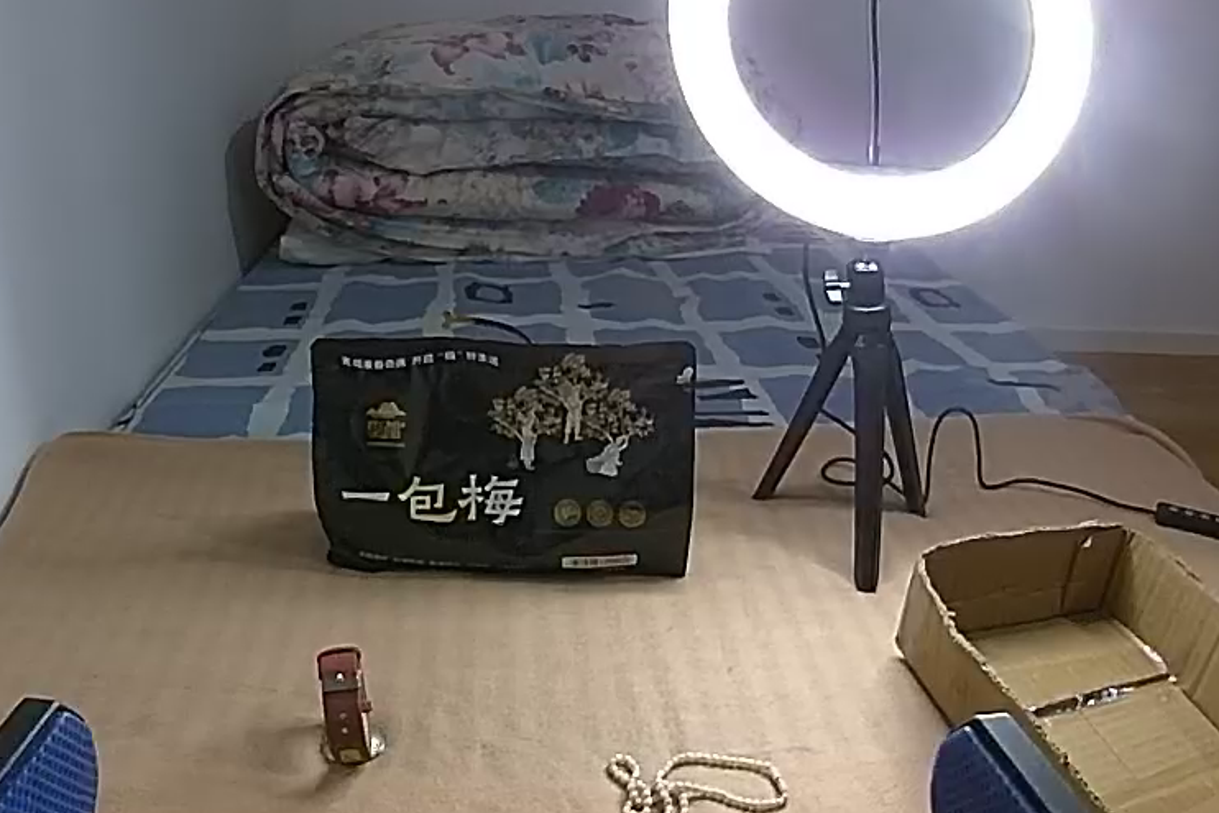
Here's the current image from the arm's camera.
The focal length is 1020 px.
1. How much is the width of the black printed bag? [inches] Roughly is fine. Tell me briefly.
Probably around 6in.
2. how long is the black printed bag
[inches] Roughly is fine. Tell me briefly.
around 9in
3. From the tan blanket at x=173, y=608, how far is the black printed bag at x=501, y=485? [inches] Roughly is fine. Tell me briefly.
roughly 9in
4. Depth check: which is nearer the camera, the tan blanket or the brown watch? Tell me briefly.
The brown watch, I think.
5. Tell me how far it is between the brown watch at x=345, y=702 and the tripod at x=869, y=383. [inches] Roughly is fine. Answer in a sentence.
The distance is about 15in.
